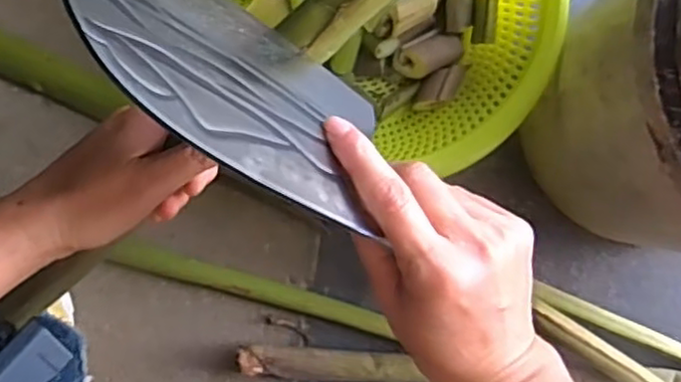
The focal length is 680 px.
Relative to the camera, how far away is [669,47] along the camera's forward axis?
15.85 inches

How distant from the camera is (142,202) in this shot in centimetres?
34.2

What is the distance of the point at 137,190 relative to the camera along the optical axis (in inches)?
13.34

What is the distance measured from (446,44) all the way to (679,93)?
0.34 metres

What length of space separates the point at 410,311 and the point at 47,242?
0.18 metres

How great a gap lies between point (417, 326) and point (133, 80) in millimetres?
169

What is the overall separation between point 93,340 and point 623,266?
564 millimetres

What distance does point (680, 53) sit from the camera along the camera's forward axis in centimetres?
39.3

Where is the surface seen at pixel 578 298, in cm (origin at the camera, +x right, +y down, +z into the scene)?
(24.5, 10.9, 72.3)

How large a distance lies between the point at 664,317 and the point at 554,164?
0.22 m

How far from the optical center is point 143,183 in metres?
0.34

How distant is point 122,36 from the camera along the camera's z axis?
0.750 ft

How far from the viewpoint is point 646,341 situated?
0.73m

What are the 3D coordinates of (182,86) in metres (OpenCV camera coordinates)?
(-0.057, -0.038, 0.243)

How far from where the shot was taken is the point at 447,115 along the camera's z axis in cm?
71.8

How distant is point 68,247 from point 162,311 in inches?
15.96

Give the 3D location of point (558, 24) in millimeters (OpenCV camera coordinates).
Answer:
(197, -153, 613)

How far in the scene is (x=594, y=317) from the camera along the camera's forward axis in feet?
2.37
